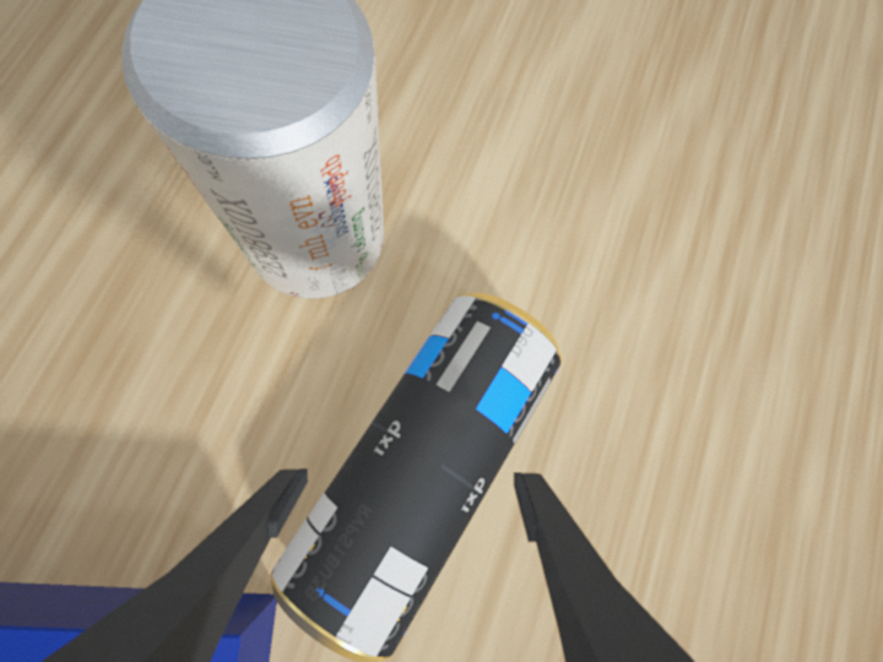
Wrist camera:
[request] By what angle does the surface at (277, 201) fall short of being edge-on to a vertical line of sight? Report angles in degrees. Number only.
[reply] 0
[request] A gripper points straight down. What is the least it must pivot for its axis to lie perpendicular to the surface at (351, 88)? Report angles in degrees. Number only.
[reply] 44
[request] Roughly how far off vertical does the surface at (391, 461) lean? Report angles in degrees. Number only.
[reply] 65
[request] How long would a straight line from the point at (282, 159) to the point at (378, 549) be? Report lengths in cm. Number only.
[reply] 12.4
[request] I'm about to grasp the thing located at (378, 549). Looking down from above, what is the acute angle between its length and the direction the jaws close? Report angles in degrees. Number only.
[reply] 58
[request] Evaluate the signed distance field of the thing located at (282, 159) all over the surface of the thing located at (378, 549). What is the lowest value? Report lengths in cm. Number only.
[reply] 4.3
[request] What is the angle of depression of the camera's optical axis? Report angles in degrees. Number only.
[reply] 74
